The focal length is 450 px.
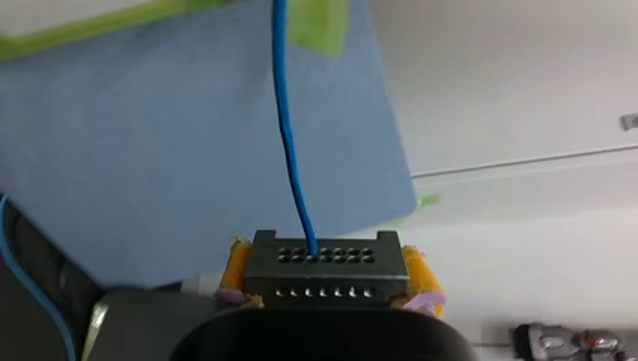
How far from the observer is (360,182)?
2.599 feet

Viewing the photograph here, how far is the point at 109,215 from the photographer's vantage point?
797 mm

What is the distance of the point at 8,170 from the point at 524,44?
80.9 cm

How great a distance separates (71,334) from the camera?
84.6cm

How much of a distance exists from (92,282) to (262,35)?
0.614 metres

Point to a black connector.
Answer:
[324,266]

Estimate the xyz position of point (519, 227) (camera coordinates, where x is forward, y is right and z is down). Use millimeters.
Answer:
(956, 418, 73)

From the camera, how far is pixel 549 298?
2.972ft

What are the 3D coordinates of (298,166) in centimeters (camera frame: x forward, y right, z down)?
(76.1, -3.7, -4.5)

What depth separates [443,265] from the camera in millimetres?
976

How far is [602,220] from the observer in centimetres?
88.7

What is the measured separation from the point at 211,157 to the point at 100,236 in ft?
0.916

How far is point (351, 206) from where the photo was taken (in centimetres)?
82.6

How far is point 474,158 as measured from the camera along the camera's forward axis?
0.797 meters

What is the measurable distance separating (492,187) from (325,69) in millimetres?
392

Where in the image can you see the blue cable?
[291, 151]

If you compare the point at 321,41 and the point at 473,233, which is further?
the point at 473,233

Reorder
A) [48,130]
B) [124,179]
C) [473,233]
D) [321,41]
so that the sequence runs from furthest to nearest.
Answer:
[473,233] > [124,179] > [48,130] > [321,41]

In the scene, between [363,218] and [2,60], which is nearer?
[2,60]
